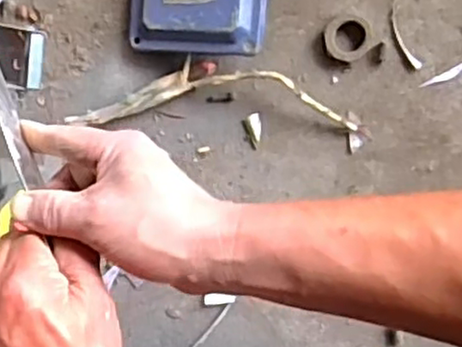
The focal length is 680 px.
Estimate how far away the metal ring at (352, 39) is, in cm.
52.7
